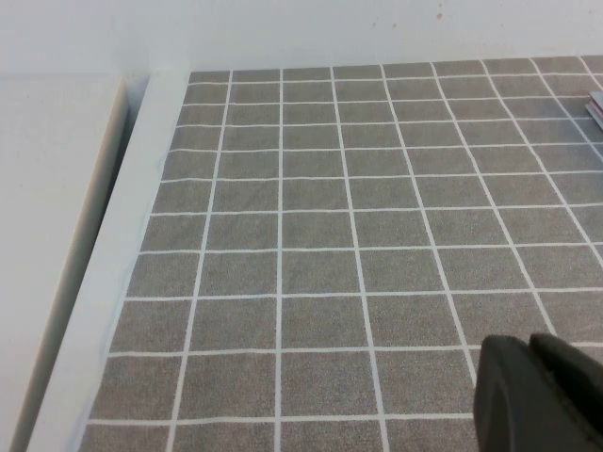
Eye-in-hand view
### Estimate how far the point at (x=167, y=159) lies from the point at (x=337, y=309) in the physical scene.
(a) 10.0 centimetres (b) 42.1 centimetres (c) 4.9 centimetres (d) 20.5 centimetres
(d)

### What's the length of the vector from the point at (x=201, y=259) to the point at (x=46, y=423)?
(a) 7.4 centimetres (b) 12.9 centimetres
(b)

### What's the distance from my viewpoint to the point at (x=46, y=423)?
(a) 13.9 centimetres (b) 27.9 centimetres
(b)

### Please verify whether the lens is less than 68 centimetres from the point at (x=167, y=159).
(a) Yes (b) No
(a)

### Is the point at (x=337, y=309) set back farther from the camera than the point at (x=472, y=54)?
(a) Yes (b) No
(b)

